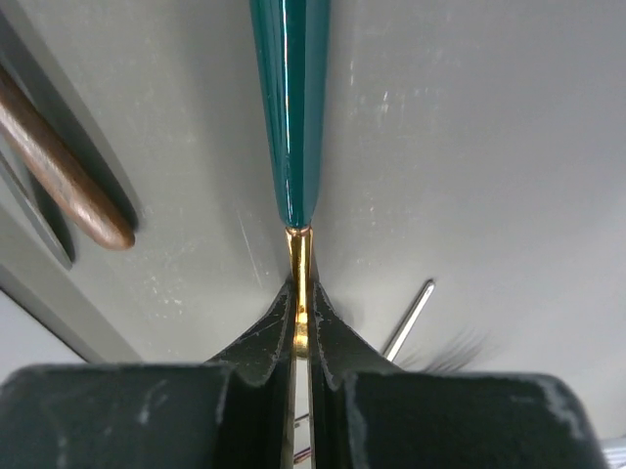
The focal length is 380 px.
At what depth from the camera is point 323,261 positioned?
0.455 ft

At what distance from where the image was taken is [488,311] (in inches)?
6.86

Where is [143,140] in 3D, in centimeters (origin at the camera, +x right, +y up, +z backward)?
(-4.4, 2.5, -9.9)

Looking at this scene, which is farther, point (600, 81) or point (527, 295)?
point (527, 295)

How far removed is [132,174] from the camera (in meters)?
0.11

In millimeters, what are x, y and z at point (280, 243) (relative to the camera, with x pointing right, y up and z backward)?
(-11, -2, -131)

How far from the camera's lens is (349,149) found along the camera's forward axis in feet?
0.35

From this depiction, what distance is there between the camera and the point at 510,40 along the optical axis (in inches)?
3.46

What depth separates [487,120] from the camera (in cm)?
10.3

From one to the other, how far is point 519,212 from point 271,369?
103 millimetres

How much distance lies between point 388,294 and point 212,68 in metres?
0.11

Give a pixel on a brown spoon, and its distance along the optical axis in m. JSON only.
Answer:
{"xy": [59, 157], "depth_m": 0.092}

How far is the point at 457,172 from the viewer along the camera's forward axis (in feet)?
0.38

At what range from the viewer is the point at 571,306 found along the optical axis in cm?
17.7

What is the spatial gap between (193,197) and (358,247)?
0.190 feet

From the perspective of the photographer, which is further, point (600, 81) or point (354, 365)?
point (600, 81)

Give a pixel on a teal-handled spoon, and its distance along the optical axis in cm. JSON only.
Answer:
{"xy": [290, 99], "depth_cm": 8.5}

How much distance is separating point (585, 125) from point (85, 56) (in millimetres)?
129

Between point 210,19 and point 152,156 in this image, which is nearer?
point 210,19
